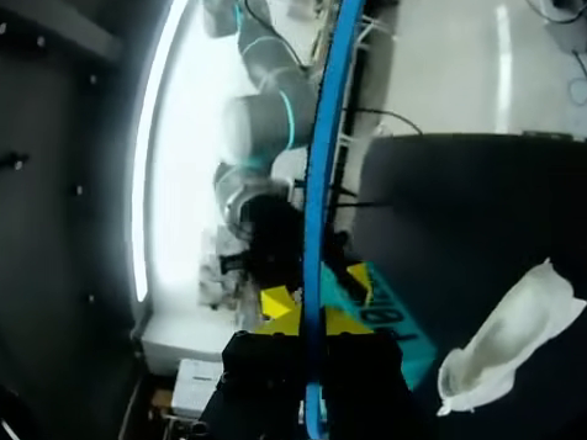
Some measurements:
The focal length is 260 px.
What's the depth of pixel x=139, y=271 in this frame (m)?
About 2.974 m

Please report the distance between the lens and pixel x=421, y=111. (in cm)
About 168.6 cm

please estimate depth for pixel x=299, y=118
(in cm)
About 36.2 cm

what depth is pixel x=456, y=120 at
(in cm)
About 130.9 cm

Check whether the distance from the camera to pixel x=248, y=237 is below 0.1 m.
No

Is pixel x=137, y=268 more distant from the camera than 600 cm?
No

